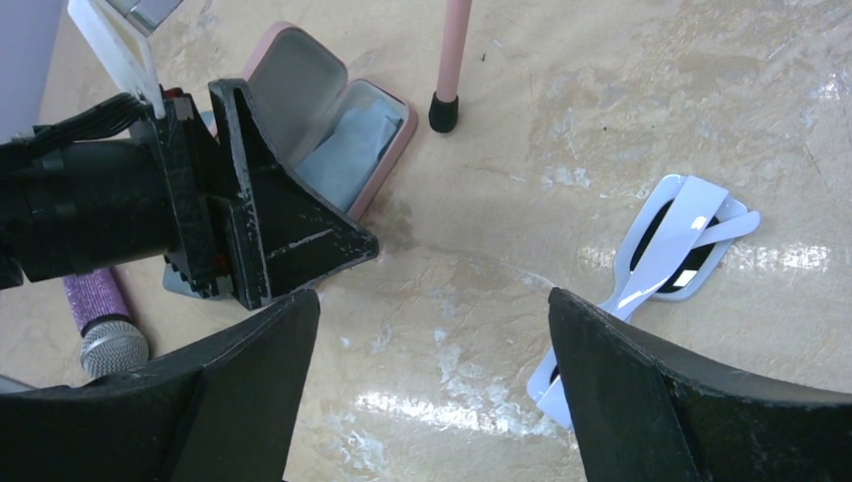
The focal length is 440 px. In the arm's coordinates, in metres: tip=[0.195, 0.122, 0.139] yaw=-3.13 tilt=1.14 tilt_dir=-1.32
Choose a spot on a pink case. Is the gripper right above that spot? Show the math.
Pink case: at (293, 72)
Where the gripper would land: (532, 342)
Offset right in the picture ≈ -0.143 m
Offset up in the picture ≈ 0.191 m
Picture right, in the arm's axes = (cos(yaw), sin(yaw)) = (cos(-3.13), sin(-3.13)) = (-1.000, -0.012)
Picture up, in the arm's axes = (-sin(yaw), cos(yaw)) = (0.012, -1.000)
Move = offset right × picture right + offset up × picture up = -0.143 × (-1.000, -0.012) + 0.191 × (0.012, -1.000) = (0.145, -0.189) m
Target = tip + move = (0.195, 0.122) + (0.145, -0.189) = (0.340, -0.067) m
Distance to move = √(0.145² + (-0.189)²) = 0.238 m
Lined up (within 0.02 m)? 0.238 ≥ 0.02, so no
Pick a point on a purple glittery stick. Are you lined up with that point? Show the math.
Purple glittery stick: at (95, 300)
Where the gripper would land: (532, 342)
Offset right in the picture ≈ -0.406 m
Offset up in the picture ≈ 0.047 m
Picture right, in the arm's axes = (cos(yaw), sin(yaw)) = (cos(-3.13), sin(-3.13)) = (-1.000, -0.012)
Picture up, in the arm's axes = (-sin(yaw), cos(yaw)) = (0.012, -1.000)
Move = offset right × picture right + offset up × picture up = -0.406 × (-1.000, -0.012) + 0.047 × (0.012, -1.000) = (0.407, -0.042) m
Target = tip + move = (0.195, 0.122) + (0.407, -0.042) = (0.602, 0.080) m
Distance to move = √(0.407² + (-0.042)²) = 0.409 m
Lined up (within 0.02 m)? 0.409 ≥ 0.02, so no
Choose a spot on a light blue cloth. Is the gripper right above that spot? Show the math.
Light blue cloth: at (339, 166)
Where the gripper would land: (532, 342)
Offset right in the picture ≈ -0.132 m
Offset up in the picture ≈ 0.133 m
Picture right, in the arm's axes = (cos(yaw), sin(yaw)) = (cos(-3.13), sin(-3.13)) = (-1.000, -0.012)
Picture up, in the arm's axes = (-sin(yaw), cos(yaw)) = (0.012, -1.000)
Move = offset right × picture right + offset up × picture up = -0.132 × (-1.000, -0.012) + 0.133 × (0.012, -1.000) = (0.134, -0.131) m
Target = tip + move = (0.195, 0.122) + (0.134, -0.131) = (0.329, -0.009) m
Distance to move = √(0.134² + (-0.131)²) = 0.187 m
Lined up (within 0.02 m)? 0.187 ≥ 0.02, so no
